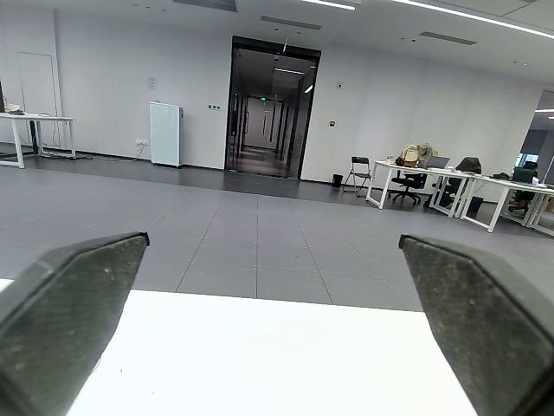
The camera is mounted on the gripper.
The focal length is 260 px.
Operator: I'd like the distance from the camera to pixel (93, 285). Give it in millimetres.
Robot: 69
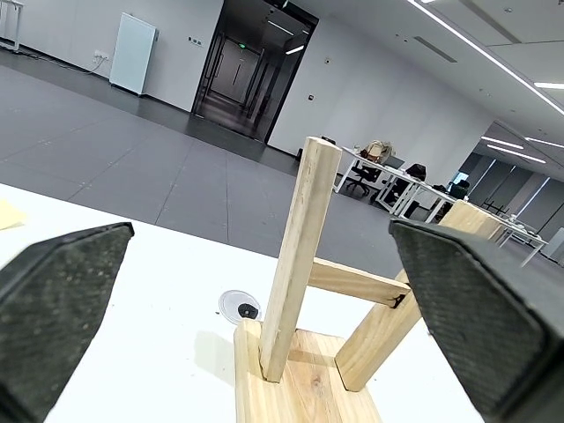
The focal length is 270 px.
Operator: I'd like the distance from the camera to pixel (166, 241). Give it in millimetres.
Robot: 409
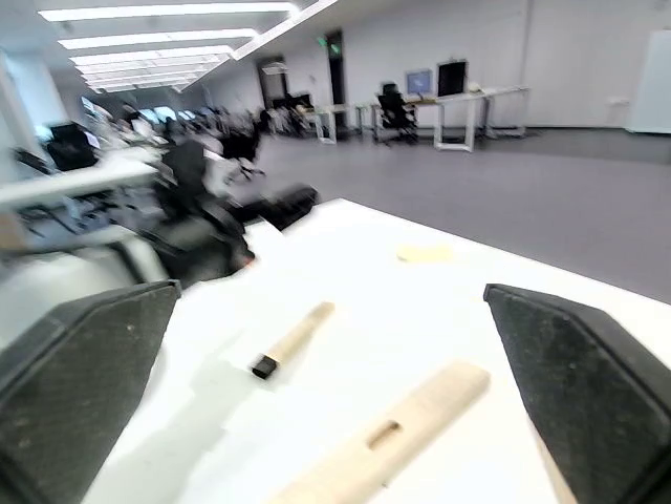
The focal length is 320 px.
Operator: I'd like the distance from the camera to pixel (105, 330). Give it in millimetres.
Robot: 71
